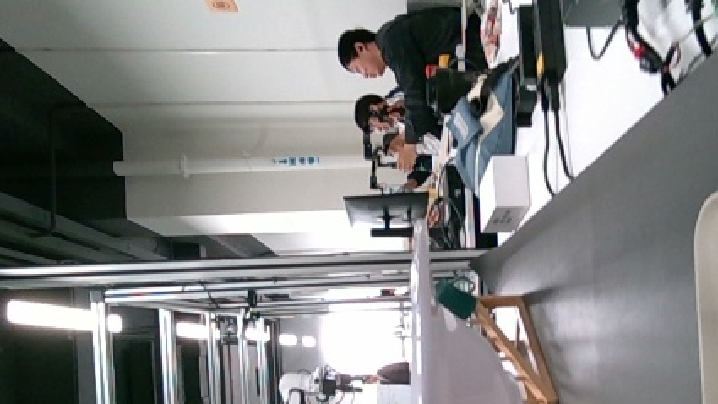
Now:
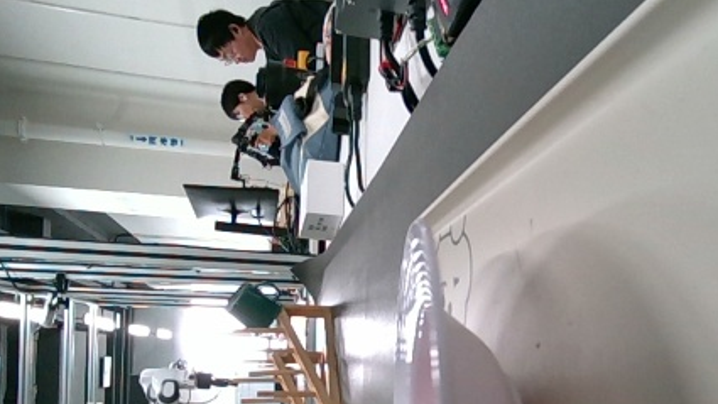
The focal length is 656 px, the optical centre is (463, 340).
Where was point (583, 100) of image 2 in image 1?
out of view
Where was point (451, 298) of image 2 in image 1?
out of view
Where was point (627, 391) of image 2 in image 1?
out of view
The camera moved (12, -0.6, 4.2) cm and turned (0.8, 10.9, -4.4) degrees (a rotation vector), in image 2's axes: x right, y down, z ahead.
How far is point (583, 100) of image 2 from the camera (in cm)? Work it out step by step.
Match in image 1: out of view, so can't triangulate
Depth by eye ≈ 20.6 cm
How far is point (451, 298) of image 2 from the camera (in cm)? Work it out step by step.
Match in image 1: out of view, so can't triangulate
Depth by eye ≈ 36.1 cm
